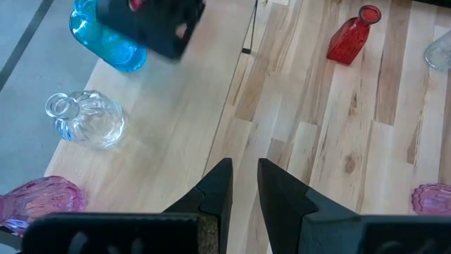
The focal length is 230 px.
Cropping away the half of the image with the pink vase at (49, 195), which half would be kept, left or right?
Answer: right
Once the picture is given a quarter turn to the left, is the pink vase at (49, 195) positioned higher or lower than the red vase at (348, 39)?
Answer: lower
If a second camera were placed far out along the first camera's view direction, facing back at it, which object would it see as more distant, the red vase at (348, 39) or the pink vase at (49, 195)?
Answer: the pink vase
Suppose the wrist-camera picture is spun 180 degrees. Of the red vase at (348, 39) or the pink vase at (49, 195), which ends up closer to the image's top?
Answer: the pink vase
